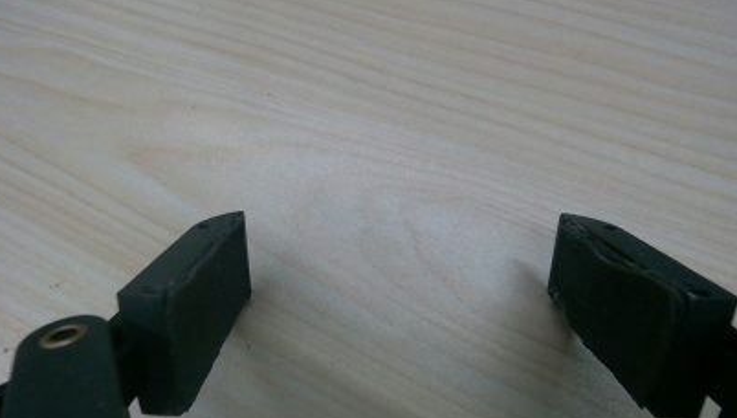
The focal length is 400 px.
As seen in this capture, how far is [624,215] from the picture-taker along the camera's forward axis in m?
0.116

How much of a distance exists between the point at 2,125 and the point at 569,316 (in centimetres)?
17.8

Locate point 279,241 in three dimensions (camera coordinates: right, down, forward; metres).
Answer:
(-0.025, 0.009, 0.110)

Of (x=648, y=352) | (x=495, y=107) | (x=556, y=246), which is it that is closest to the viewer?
(x=648, y=352)

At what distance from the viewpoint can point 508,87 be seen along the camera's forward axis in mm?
140

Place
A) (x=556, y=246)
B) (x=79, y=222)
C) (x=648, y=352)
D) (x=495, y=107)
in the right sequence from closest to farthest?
(x=648, y=352), (x=556, y=246), (x=79, y=222), (x=495, y=107)

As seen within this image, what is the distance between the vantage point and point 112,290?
0.337ft

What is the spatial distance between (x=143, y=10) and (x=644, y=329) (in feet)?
0.630

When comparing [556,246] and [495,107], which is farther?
[495,107]

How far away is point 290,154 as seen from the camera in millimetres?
124

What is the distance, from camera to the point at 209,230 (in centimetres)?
7.6

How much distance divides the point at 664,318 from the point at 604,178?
7.0 centimetres

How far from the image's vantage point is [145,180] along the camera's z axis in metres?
0.119

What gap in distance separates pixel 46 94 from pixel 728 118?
0.763 ft

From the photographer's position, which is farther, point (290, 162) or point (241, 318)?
point (290, 162)

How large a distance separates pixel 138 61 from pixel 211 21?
0.032 m

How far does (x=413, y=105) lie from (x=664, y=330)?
0.096 m

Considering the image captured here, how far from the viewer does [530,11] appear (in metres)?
0.159

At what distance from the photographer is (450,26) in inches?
6.07

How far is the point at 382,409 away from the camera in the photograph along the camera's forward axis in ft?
0.296

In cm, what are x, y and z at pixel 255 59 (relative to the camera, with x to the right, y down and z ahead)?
(-4.1, -5.5, 14.5)

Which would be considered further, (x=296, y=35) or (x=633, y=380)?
(x=296, y=35)

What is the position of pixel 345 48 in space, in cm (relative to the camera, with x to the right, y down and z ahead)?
(-0.9, -6.0, 14.8)
